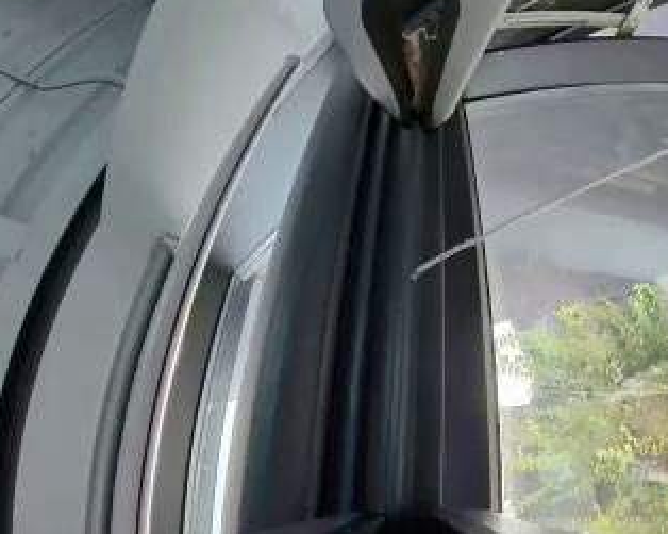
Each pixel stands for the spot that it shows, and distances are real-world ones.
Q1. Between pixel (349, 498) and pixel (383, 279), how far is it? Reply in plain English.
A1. ~9.0 cm

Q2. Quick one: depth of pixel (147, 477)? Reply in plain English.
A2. 15.9 cm, roughly.

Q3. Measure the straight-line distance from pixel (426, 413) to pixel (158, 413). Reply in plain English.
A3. roughly 16.6 cm

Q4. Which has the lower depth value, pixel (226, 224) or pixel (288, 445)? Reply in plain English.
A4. I'd say pixel (288, 445).

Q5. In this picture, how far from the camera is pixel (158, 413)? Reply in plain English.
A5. Estimated at 18.1 cm.

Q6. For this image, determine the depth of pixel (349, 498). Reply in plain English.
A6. 9.7 cm, roughly.

